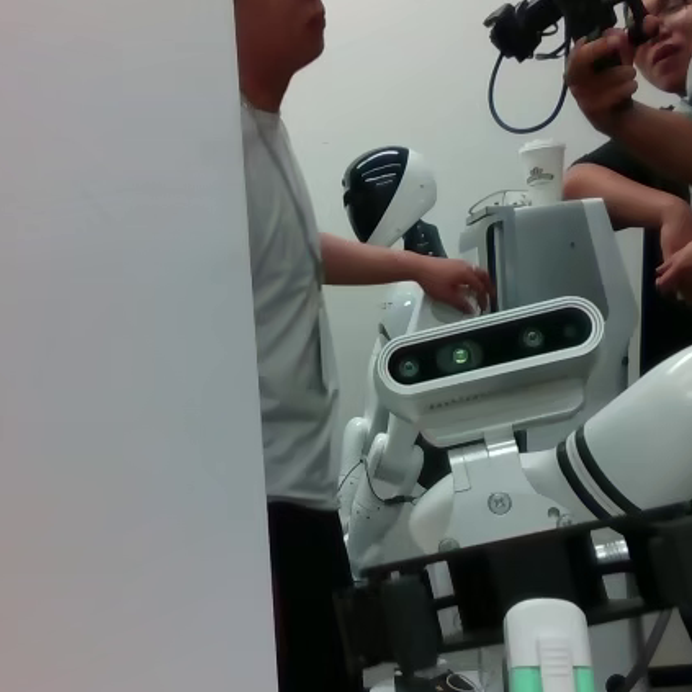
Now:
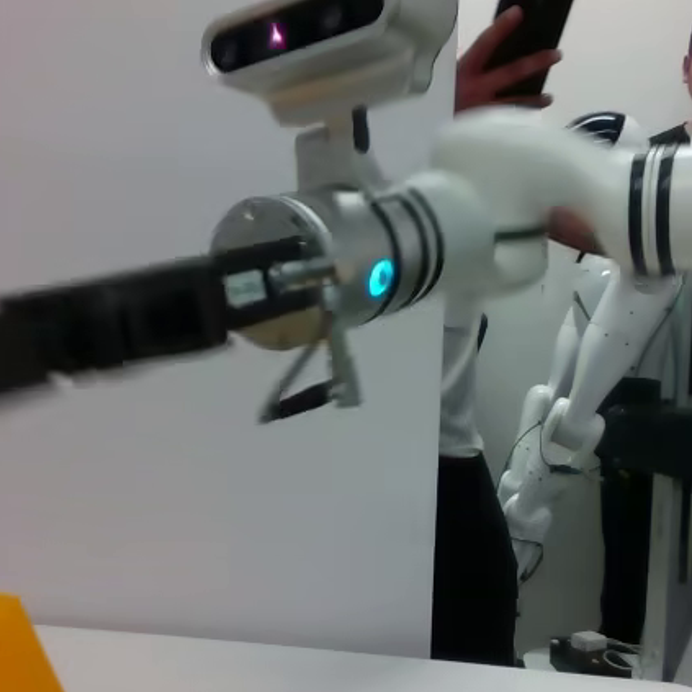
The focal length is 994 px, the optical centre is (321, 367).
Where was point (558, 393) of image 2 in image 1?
[376, 427]
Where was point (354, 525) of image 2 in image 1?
[187, 649]
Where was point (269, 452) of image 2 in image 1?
[82, 582]
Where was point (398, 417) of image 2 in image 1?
[223, 525]
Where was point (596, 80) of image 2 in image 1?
[374, 112]
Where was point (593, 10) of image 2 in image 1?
[363, 44]
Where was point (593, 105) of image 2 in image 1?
[374, 136]
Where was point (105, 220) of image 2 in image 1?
out of view
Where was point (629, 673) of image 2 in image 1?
out of view
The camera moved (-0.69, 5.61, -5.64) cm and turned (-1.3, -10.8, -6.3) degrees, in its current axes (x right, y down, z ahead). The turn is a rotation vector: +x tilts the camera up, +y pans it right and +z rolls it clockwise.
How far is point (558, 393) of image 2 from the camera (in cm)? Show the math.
In image 1: (376, 427)
Lens distortion: small
Without the rotation = (376, 427) rotated by (1.3, 10.8, 6.3) degrees = (562, 422)
Parallax in y = 422 - 393 = 29 px
Pixels from centre = 422 - 367 = 55 px
Depth = (focal length · move down - pixels from centre · move ahead) / parallax = (994 · 5.61 - 55 · (-5.64)) / 29 = (5576.34 - (-310.2)) / 29 = 5886.54 / 29 = 203.0 cm
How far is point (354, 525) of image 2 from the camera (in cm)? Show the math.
In image 1: (187, 649)
Lens distortion: small
Without the rotation = (187, 649) rotated by (1.3, 10.8, 6.3) degrees = (347, 616)
Parallax in y = 616 - 525 = 91 px
Pixels from centre = 616 - 367 = 249 px
Depth = (focal length · move down - pixels from centre · move ahead) / parallax = (994 · 5.61 - 249 · (-5.64)) / 91 = (5576.34 - (-1404.36)) / 91 = 6980.7 / 91 = 76.7 cm
